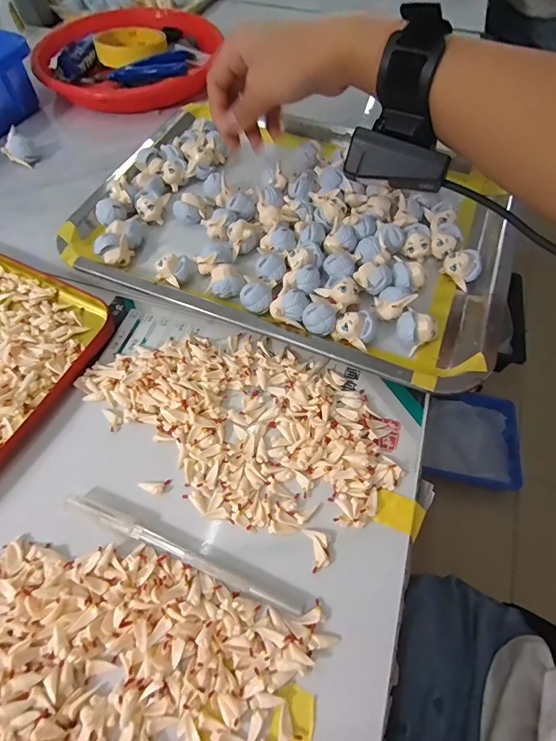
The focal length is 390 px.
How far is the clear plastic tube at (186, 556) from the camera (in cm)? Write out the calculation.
Opposite edges: (67, 497), (304, 612)
Physical span ≈ 14.6 cm
Apparent span = √((304 - 67)² + (612 - 497)²) = 263 px
Distance from the camera = focal length · physical span / apparent span = 390 · 14.6 / 263 = 21.7 cm
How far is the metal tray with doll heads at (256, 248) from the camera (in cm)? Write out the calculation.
Opposite edges: (97, 188), (509, 332)
Physical span ≈ 37.3 cm
Apparent span = √((509 - 97)² + (332 - 188)²) = 436 px
Distance from the camera = focal length · physical span / apparent span = 390 · 37.3 / 436 = 33.4 cm
